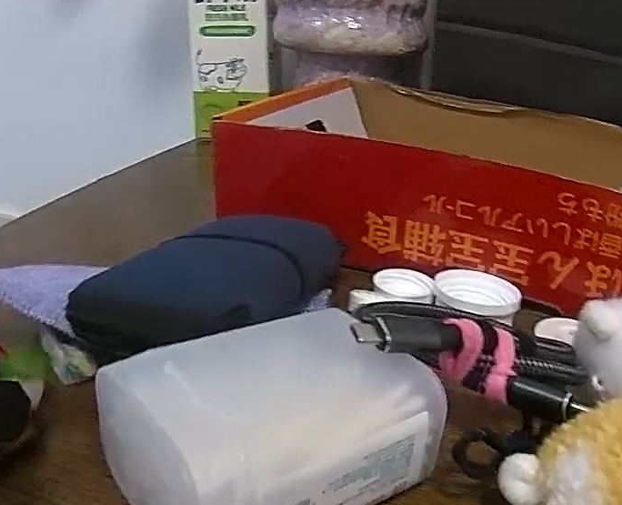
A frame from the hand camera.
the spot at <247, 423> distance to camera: 15.8 cm
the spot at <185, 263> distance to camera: 25.5 cm
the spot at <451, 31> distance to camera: 51.7 cm
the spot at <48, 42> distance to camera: 79.2 cm
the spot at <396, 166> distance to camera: 31.4 cm
